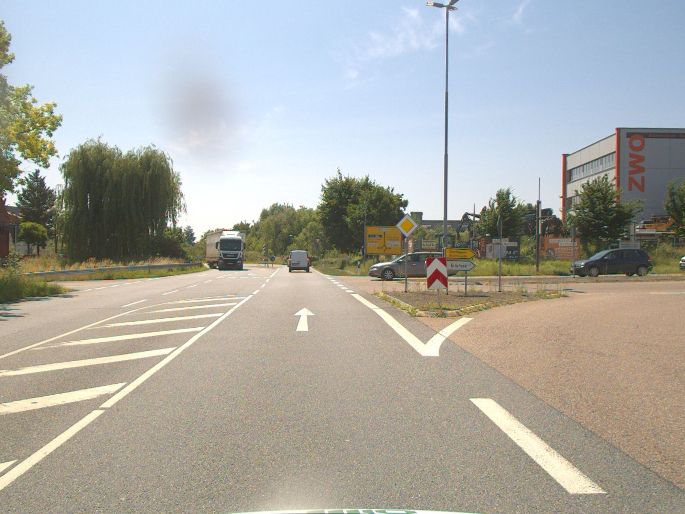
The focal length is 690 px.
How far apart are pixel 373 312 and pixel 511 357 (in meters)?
7.17

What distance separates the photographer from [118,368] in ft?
31.1

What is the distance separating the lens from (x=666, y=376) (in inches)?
356

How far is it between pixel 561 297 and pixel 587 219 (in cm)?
3147

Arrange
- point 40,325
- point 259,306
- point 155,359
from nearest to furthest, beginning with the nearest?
point 155,359 → point 40,325 → point 259,306

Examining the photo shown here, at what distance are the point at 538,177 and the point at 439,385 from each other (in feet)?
166

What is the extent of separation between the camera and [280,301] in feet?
70.9

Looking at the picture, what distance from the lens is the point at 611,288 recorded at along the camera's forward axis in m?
28.6

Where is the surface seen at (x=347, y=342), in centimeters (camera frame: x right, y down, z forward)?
(8, 141, 1202)

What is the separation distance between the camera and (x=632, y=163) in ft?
248

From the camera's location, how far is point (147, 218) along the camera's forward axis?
7732cm

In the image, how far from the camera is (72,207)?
254 ft

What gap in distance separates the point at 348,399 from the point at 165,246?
69.4 meters

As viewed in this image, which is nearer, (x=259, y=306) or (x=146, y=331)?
(x=146, y=331)

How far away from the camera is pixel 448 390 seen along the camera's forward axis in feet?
26.0

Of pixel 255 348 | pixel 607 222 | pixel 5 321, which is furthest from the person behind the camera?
pixel 607 222

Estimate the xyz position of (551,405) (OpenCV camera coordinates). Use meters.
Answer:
(2.15, 1.46, 7.19)

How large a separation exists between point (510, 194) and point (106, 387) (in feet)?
159

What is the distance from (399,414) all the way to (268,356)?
3947 millimetres

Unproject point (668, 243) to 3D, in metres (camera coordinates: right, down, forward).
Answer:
(26.65, -1.01, 57.30)

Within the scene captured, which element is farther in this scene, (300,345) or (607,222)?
(607,222)

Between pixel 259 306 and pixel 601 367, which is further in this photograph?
pixel 259 306

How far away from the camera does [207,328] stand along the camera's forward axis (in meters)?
14.3
